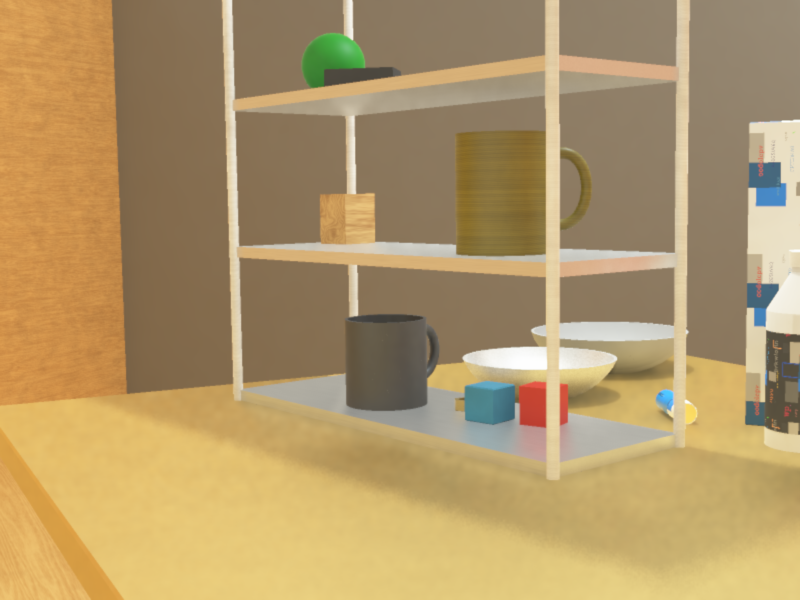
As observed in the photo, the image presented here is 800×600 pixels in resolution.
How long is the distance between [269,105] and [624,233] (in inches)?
125.91

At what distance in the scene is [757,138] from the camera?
100.7 cm

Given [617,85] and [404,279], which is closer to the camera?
[617,85]

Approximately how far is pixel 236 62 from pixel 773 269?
4176 mm

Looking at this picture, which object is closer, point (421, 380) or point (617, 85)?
point (617, 85)

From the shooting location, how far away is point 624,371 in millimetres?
1322

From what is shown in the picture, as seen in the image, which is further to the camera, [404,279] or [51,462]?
[404,279]

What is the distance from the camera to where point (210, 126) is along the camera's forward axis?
5.014 m

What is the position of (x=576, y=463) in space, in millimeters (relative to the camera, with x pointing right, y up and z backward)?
(138, -128, -868)

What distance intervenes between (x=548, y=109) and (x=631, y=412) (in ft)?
1.298

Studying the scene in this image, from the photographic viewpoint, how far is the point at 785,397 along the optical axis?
0.925m

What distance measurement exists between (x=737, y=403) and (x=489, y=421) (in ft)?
0.988

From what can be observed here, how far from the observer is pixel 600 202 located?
4.193 metres

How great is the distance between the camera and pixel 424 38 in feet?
14.682

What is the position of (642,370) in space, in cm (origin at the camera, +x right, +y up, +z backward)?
(29.3, -8.5, -134.2)

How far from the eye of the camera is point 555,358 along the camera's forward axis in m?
0.838

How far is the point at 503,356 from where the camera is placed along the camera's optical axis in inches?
49.98
